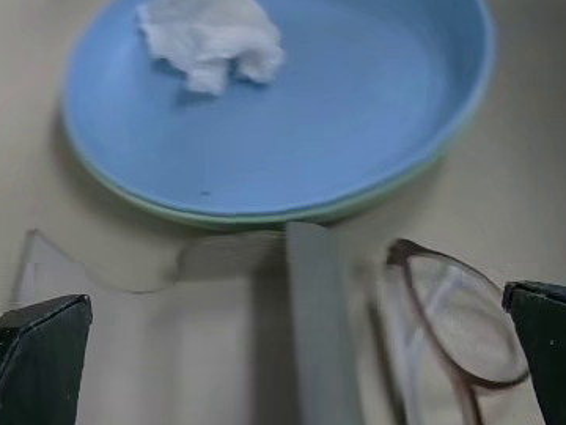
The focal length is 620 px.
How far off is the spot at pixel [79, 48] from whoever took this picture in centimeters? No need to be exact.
28 cm.
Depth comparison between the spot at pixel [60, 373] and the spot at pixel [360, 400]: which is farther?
The spot at pixel [360, 400].
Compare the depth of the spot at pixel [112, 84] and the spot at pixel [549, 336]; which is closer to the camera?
The spot at pixel [549, 336].
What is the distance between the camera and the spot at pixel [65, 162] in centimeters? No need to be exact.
28 cm.
